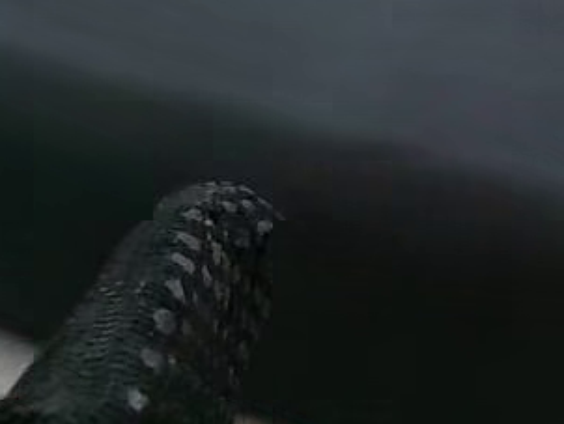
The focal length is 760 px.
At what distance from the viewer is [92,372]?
0.064 meters

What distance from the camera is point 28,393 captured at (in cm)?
6.4

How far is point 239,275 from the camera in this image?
0.091 m

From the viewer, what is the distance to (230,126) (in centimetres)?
15.0

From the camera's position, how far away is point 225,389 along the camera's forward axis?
8.3 cm

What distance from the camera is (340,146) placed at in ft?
0.478

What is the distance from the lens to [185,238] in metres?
0.082

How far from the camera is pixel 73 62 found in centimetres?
16.0

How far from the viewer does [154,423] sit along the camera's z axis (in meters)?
0.064
